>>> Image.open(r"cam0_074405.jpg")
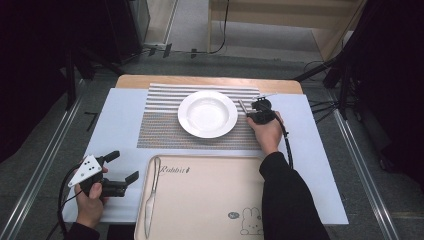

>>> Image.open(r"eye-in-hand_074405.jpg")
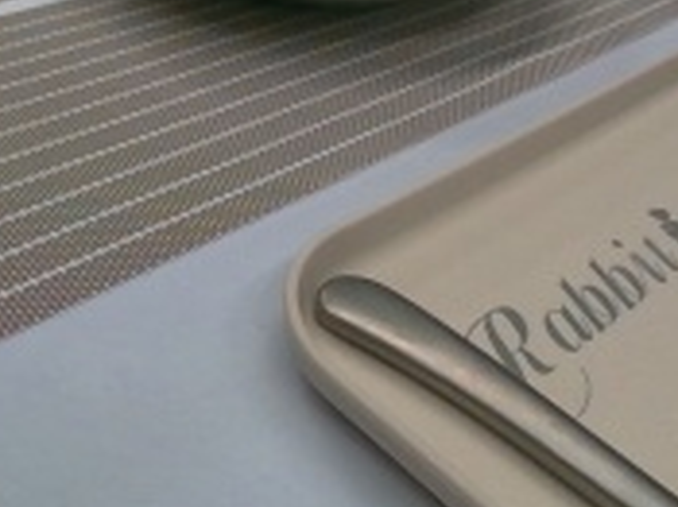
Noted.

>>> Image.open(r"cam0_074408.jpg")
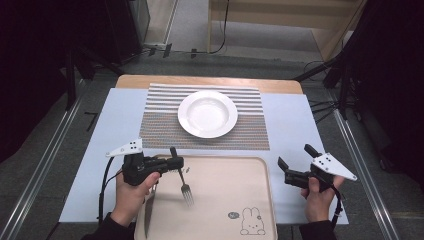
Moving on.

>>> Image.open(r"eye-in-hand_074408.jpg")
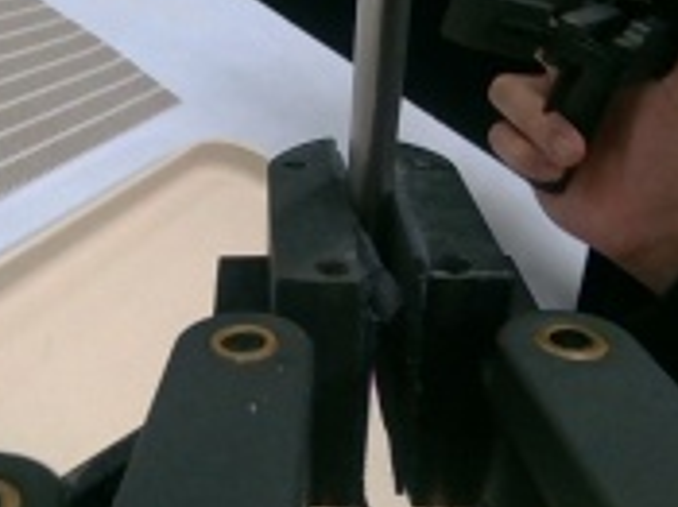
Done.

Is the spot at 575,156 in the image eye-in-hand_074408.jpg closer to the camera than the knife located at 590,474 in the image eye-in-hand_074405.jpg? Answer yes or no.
No.
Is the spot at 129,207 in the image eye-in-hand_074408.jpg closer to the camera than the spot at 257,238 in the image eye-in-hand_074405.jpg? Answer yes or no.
No.
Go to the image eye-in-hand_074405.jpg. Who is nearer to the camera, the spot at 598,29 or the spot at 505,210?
spot at 505,210
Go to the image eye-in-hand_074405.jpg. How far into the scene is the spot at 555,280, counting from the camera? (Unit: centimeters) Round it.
22
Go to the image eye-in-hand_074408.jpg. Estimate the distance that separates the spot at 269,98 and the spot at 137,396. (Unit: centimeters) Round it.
25
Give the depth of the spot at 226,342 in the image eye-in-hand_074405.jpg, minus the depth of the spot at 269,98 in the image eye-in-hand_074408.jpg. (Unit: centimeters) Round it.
-28
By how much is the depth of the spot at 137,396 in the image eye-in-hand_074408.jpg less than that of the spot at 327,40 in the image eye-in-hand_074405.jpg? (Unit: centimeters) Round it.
6
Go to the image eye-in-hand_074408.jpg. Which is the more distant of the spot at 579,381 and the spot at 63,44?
spot at 63,44
